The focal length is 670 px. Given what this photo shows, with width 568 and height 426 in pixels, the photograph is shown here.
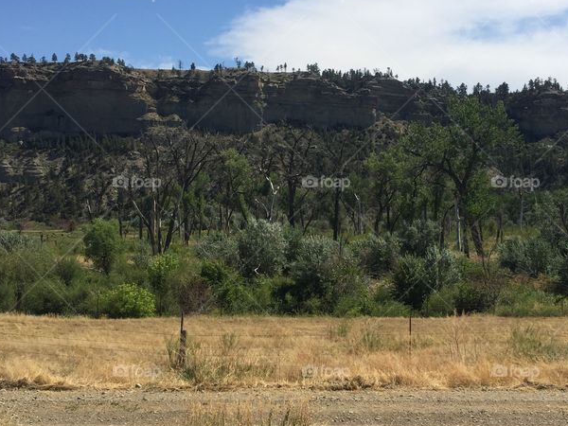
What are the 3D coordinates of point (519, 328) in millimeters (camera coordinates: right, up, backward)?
(7852, -3839, -22002)

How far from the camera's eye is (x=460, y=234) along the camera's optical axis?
49.1 meters

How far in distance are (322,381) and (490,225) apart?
2207 inches

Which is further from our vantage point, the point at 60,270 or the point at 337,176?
the point at 337,176

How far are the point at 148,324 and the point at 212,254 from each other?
12.8 meters

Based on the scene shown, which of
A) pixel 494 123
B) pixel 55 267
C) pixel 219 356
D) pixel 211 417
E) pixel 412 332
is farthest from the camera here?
pixel 494 123

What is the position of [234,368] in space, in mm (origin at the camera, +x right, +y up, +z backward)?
(-1007, -3164, -13550)

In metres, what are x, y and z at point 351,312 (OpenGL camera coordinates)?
(2.82, -4.16, -27.72)

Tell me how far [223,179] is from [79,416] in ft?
197

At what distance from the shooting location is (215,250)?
37197 mm

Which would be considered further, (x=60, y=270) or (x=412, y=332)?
(x=60, y=270)

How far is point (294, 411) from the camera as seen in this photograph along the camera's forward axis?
9.16 m

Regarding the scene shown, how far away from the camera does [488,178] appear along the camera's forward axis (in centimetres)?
4644

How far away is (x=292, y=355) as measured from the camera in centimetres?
1576

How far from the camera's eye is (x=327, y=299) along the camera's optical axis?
94.8 ft

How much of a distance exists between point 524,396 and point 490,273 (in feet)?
71.7

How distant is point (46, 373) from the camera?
13.3 m

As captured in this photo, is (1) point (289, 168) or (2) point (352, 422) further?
(1) point (289, 168)

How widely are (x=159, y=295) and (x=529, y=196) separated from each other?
60.6m

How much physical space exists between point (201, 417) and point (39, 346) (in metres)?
11.2

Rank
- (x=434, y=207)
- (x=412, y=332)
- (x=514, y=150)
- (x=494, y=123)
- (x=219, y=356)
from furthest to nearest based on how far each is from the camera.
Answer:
(x=514, y=150) > (x=434, y=207) > (x=494, y=123) > (x=412, y=332) > (x=219, y=356)

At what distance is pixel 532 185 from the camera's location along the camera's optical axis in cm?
5829

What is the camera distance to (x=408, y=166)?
52819 mm
